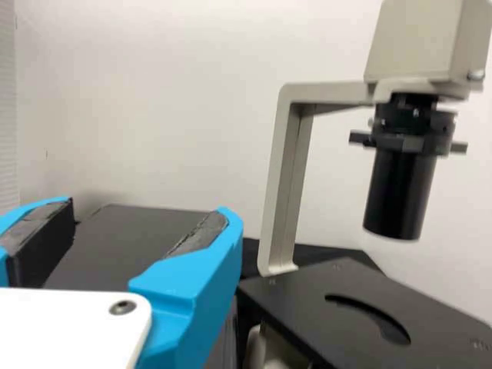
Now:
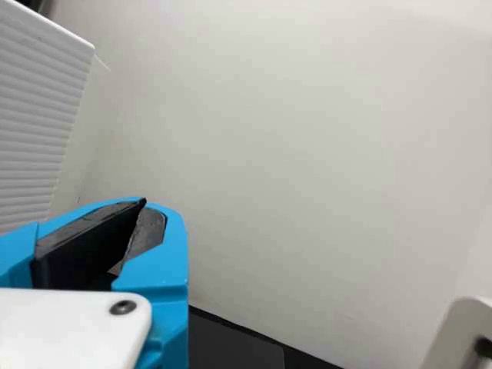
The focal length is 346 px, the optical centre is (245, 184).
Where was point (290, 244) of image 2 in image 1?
[239, 155]
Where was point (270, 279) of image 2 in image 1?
[231, 189]
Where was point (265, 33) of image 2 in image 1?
out of view
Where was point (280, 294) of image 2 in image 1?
[242, 200]
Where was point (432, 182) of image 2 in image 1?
[341, 72]
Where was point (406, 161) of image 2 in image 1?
[316, 59]
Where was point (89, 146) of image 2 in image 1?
[41, 115]
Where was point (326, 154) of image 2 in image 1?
[249, 70]
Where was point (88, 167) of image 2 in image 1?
[46, 135]
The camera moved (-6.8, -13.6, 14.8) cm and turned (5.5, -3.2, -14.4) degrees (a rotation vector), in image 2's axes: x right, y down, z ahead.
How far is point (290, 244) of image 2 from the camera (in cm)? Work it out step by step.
In image 1: (239, 155)
Lens distortion: small
Without the rotation = (239, 155) rotated by (-5.5, 3.2, 14.4) degrees = (261, 190)
Parallax in y = 190 − 244 = -54 px
Pixels from centre = 190 − 184 = 6 px
Depth = (focal length × move down − pixels from centre × move ahead) ÷ parallax = (346 × (-13.6) − 6 × 14.8) ÷ (-54) = (-4705.6 − 88.8) ÷ (-54) = -4794.4 ÷ (-54) = 88.8 cm
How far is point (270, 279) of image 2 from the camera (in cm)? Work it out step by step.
In image 1: (231, 189)
Lens distortion: small
Without the rotation = (231, 189) rotated by (-5.5, 3.2, 14.4) degrees = (245, 221)
Parallax in y = 221 − 279 = -58 px
Pixels from centre = 221 − 184 = 37 px
Depth = (focal length × move down − pixels from centre × move ahead) ÷ parallax = (346 × (-13.6) − 37 × 14.8) ÷ (-58) = (-4705.6 − 547.6) ÷ (-58) = -5253.2 ÷ (-58) = 90.6 cm
